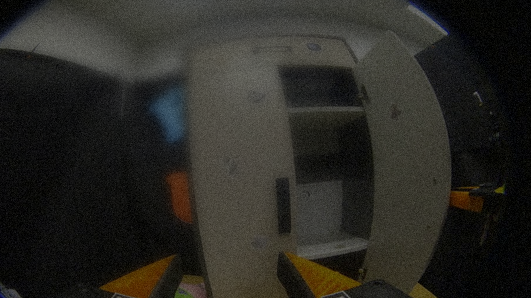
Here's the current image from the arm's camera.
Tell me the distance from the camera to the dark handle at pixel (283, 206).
38.9 centimeters.
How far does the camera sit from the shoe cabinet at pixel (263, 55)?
47.3 centimeters.
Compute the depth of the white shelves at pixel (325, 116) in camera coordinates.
52.6 centimeters.
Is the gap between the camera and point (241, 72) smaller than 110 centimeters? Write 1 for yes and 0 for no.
1
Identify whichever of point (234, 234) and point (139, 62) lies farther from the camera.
Point (139, 62).
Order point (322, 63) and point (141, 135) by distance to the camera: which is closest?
Point (322, 63).
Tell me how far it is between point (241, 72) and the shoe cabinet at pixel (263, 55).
9.5 centimeters.
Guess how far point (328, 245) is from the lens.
49.5 centimeters.
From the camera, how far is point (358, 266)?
44.0 centimeters.
